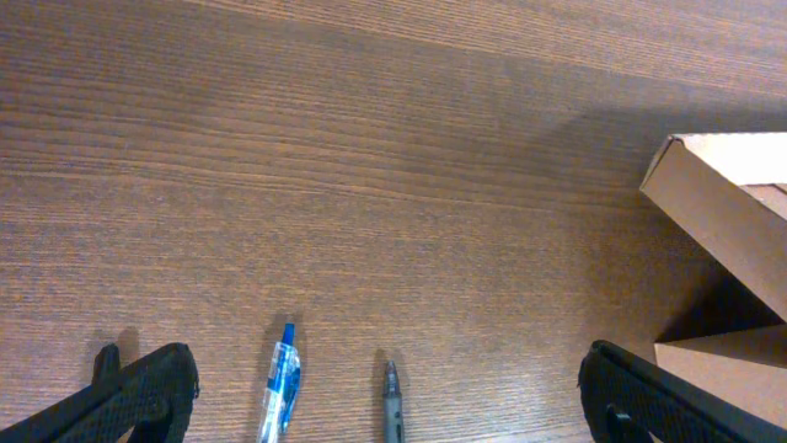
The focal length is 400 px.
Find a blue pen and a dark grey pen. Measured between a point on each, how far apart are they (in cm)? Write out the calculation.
Blue pen: at (283, 388), depth ≈ 20.3 cm
Dark grey pen: at (391, 394), depth ≈ 21.7 cm
Gap across the image ≈ 5.6 cm
Depth gap = 21.7 − 20.3 = 1.4 cm
Straight-line distance = √(gap across the image² + depth gap²) = √(5.6² + 1.4²) = 5.8 cm
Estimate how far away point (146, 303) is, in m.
0.202
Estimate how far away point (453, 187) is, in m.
0.246
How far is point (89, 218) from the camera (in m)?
0.202
